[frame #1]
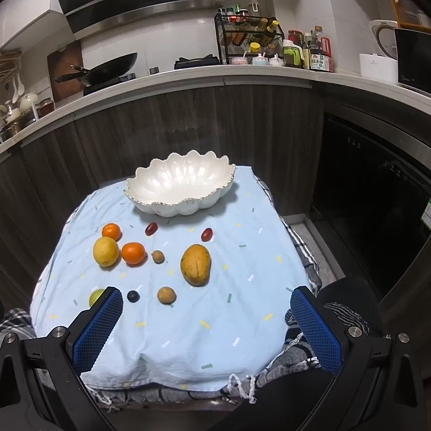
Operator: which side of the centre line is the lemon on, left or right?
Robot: left
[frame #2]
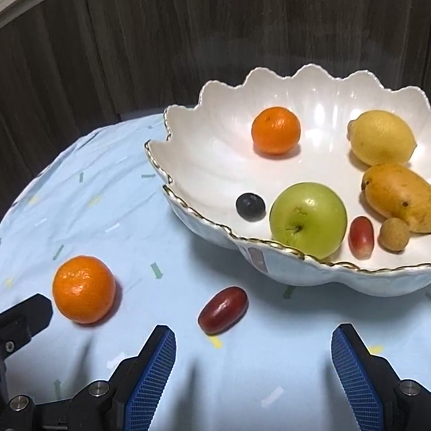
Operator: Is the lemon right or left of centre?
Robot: right
